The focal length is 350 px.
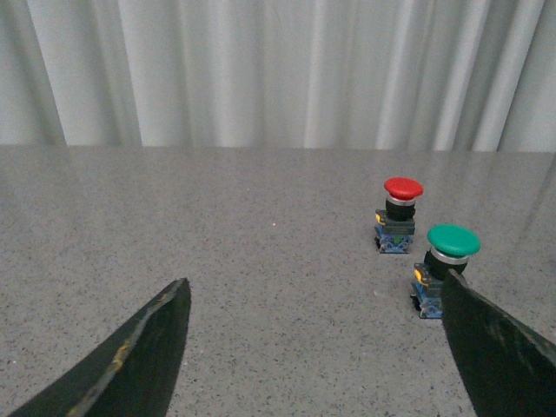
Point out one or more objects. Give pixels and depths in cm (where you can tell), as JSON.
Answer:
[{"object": "green button", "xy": [446, 265]}, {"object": "red button", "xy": [399, 214], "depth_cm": 35.2}]

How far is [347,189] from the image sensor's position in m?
0.514

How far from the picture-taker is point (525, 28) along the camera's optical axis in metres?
0.566

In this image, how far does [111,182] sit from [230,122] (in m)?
0.239

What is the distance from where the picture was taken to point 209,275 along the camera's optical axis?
0.339m

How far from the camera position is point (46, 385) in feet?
0.776

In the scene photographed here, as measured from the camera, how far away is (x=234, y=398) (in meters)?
0.229

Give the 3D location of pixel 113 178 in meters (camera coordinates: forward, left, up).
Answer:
(0.546, 0.260, 0.055)

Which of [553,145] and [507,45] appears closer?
[507,45]

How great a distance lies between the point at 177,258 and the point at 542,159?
2.235ft

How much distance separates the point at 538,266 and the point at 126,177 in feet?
1.823

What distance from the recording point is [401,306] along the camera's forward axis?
306 mm

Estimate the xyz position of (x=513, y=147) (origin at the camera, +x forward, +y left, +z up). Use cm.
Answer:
(68.6, -47.1, 13.2)

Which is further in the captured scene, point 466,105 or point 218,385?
point 466,105

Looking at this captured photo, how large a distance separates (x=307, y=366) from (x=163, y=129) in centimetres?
54.7

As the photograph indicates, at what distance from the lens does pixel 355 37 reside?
23.19 inches

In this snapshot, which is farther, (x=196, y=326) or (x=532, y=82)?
(x=532, y=82)

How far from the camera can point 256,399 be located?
229 millimetres
